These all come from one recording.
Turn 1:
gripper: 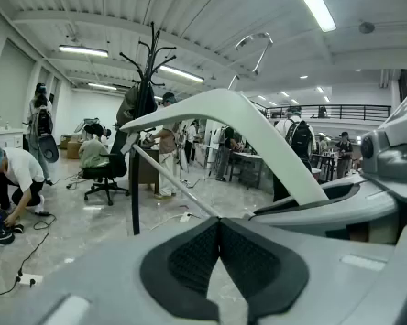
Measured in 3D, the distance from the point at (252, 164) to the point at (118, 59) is 4.75 metres.
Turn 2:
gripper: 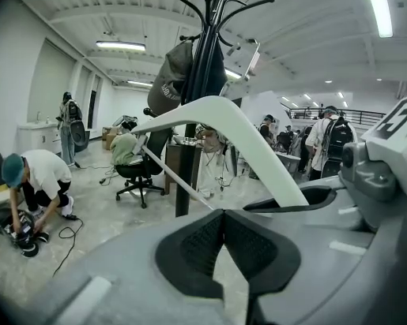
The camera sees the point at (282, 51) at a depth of 1.50 metres.
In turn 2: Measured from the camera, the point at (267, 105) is 3.55 metres away.
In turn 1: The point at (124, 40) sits 2.22 metres from the camera.
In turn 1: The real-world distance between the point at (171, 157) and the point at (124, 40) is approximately 2.93 metres.
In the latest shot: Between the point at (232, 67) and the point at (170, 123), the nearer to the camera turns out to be the point at (170, 123).
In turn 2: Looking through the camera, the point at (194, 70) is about 0.31 metres away.
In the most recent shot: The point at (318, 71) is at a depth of 1.56 metres.
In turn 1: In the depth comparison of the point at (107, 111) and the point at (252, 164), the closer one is the point at (252, 164).
